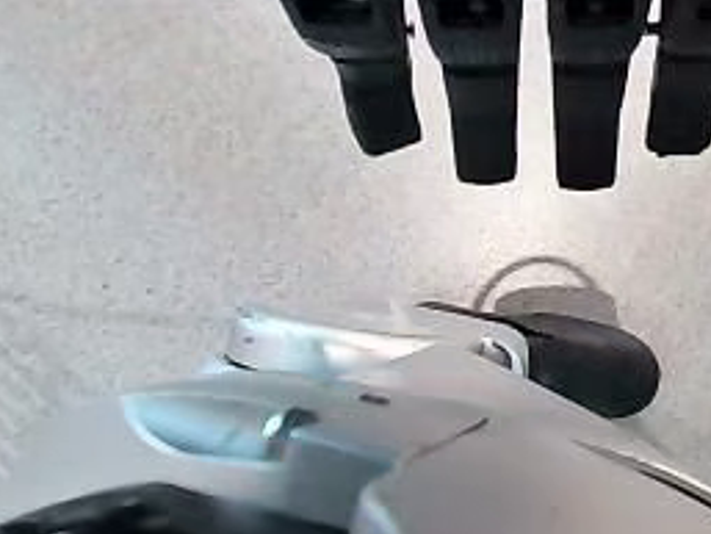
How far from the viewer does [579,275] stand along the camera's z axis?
0.553 m

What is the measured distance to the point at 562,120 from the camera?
15.9 cm

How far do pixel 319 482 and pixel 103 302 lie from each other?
548mm

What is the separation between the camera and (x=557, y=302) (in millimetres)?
557

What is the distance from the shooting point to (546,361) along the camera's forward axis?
0.516 meters

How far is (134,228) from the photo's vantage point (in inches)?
25.14

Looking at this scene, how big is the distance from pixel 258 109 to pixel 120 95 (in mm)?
97

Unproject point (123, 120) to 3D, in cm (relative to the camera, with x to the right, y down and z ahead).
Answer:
(-15.4, -10.2, 64.1)

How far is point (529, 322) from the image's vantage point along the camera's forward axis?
1.782ft

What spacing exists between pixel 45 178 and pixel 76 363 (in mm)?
131

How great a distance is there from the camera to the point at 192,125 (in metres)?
0.628

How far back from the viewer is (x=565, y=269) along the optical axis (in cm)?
55.6

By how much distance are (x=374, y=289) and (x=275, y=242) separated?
76 mm

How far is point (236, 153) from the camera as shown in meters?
0.619

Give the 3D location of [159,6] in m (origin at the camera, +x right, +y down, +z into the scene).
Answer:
(-0.130, -0.181, 0.634)

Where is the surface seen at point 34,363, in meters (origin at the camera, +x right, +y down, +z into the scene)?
(-0.215, 0.067, 0.657)

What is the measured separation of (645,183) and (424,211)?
153 millimetres
